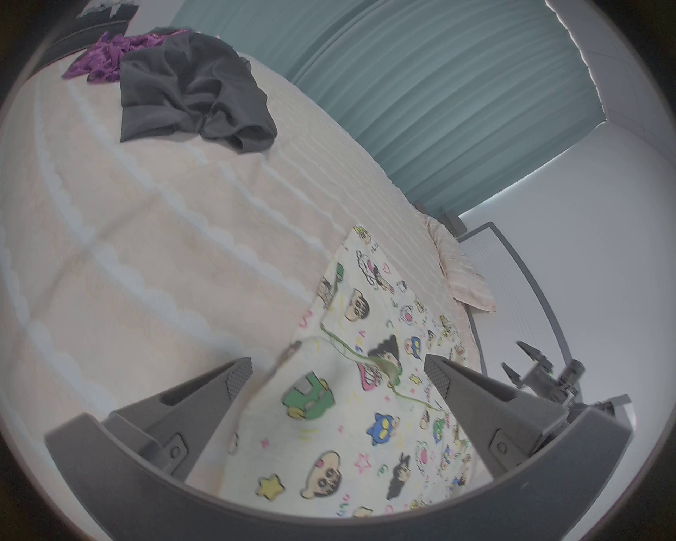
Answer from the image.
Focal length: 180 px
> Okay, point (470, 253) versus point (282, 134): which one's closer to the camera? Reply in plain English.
Point (282, 134).
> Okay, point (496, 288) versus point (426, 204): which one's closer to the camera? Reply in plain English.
Point (496, 288).
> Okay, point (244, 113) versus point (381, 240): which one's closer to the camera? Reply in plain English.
Point (244, 113).
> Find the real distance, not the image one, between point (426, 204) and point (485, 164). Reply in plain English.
I get 24.5 inches.
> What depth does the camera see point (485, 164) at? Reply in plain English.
It's about 43.0 inches away.
